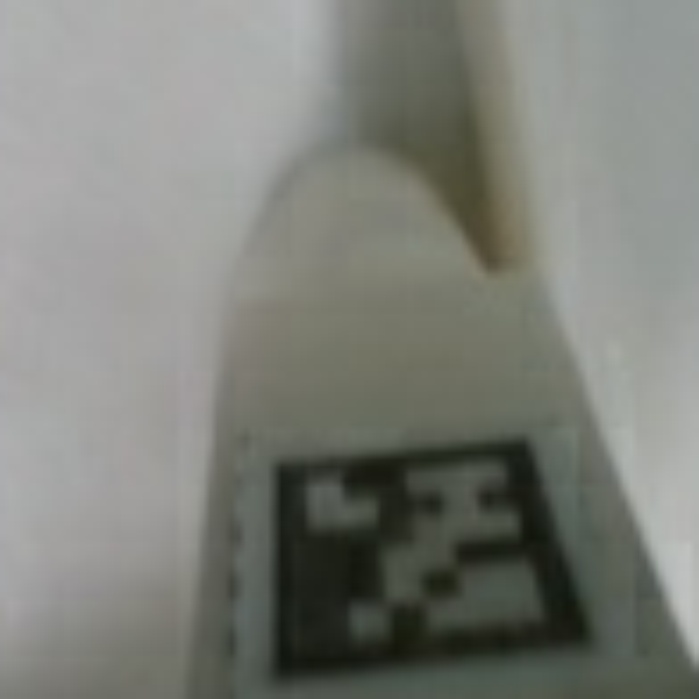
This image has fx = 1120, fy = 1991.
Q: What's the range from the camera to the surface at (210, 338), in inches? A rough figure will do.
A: 6 in
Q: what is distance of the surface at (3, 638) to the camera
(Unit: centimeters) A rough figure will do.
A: 14 cm
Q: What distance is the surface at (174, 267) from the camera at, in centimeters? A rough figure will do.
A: 14 cm
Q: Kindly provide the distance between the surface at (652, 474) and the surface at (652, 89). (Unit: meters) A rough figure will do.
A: 0.02 m
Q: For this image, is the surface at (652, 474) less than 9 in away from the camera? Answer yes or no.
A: yes
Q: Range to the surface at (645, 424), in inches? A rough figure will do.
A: 5 in
